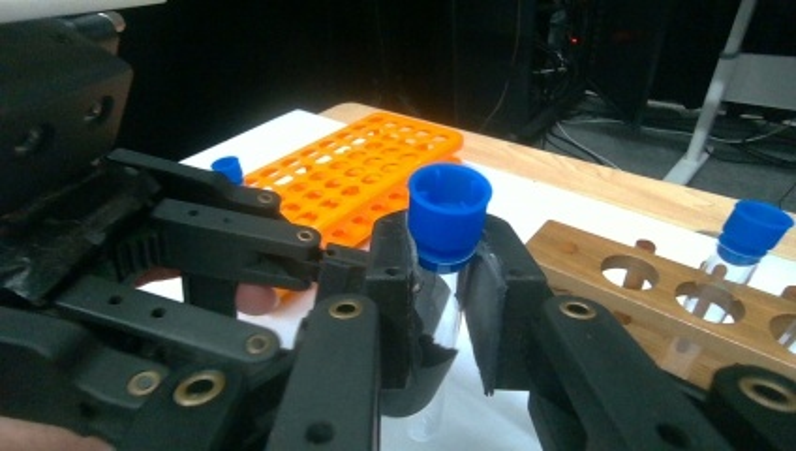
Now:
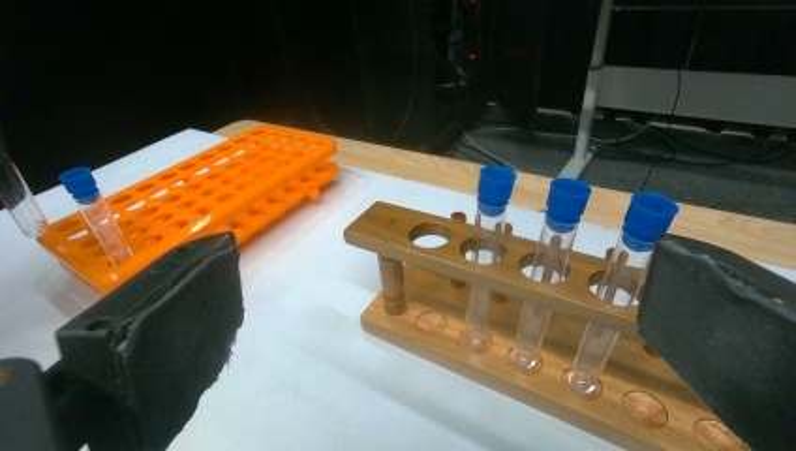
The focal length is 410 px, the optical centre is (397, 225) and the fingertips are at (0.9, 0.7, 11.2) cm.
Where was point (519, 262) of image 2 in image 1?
[768, 326]
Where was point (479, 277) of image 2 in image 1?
[712, 338]
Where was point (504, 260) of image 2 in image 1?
[744, 320]
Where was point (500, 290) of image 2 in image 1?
[741, 360]
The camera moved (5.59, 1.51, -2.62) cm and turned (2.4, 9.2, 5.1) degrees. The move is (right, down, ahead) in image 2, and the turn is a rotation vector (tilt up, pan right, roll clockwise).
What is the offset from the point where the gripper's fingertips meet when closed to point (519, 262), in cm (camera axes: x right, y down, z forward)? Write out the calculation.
In image 1: (768, 326)
Lens distortion: small
Without the rotation = (768, 326) rotated by (-2.4, -9.2, -5.1) degrees = (672, 304)
Disparity in x = 672 - 519 = 153 px
Pixels from centre = 672 - 397 = 275 px
Depth = (focal length * move right - pixels from centre * move ahead) / disparity = (410 * 5.59 - 275 * (-2.62)) / 153 = (2291.9 - (-720.5)) / 153 = 3012.4 / 153 = 19.7 cm
Right of the camera = (x - centre x) * depth / focal length = (519 - 397) * 19.7 / 410 = 5.9 cm
Down from the camera = (y - centre y) * depth / focal length = (262 - 225) * 19.7 / 410 = 1.8 cm
From the fingertips = (right, down, depth) - fingertips = (5.9, 1.8, 19.7) - (0.9, 0.7, 11.2) = (5.0, 1.1, 8.5) cm
Between the fingers? no
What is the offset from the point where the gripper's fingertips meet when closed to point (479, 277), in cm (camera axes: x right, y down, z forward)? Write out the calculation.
In image 1: (712, 338)
Lens distortion: small
Without the rotation = (712, 338) rotated by (-2.4, -9.2, -5.1) degrees = (629, 321)
Disparity in x = 629 - 479 = 150 px
Pixels from centre = 629 - 397 = 232 px
Depth = (focal length * move right - pixels from centre * move ahead) / disparity = (410 * 5.59 - 232 * (-2.62)) / 150 = (2291.9 - (-607.84)) / 150 = 2899.74 / 150 = 19.3 cm
Right of the camera = (x - centre x) * depth / focal length = (479 - 397) * 19.3 / 410 = 3.9 cm
Down from the camera = (y - centre y) * depth / focal length = (277 - 225) * 19.3 / 410 = 2.4 cm
From the fingertips = (right, down, depth) - fingertips = (3.9, 2.4, 19.3) - (0.9, 0.7, 11.2) = (3.0, 1.7, 8.1) cm
Between the fingers? no
